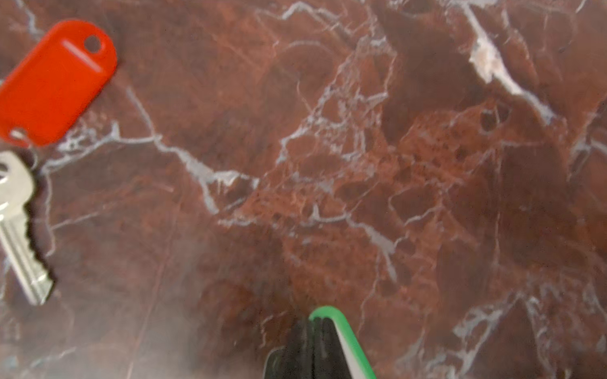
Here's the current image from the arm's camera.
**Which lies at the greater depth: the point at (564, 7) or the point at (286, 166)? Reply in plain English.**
My answer is the point at (564, 7).

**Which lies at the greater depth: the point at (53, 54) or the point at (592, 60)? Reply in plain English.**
My answer is the point at (592, 60).

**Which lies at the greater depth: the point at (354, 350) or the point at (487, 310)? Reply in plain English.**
My answer is the point at (487, 310).

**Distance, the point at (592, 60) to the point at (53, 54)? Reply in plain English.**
Around 28.8 centimetres, point to point.

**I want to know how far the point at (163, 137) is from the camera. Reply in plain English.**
Around 11.6 centimetres.

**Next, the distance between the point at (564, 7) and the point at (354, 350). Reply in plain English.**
My estimate is 23.4 centimetres.

